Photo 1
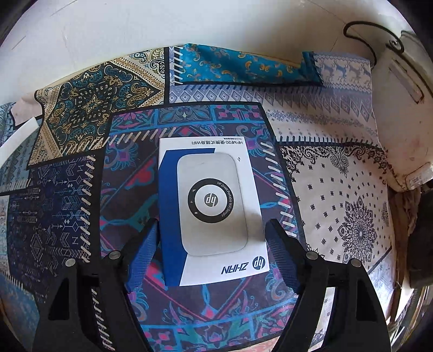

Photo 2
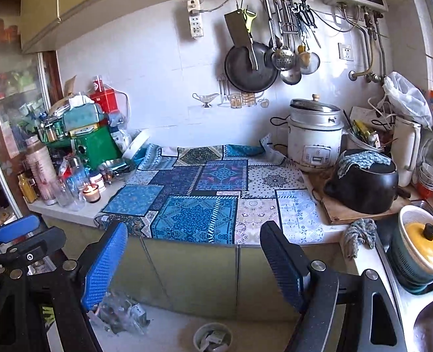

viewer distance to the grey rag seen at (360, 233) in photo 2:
0.44 meters
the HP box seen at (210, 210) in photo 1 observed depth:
0.10 meters
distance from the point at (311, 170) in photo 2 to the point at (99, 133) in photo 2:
0.97 meters
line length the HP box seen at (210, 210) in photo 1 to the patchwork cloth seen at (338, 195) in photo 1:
0.18 meters
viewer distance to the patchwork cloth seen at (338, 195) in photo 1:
0.17 meters
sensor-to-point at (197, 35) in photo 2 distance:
0.74 meters
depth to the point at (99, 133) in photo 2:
0.85 meters
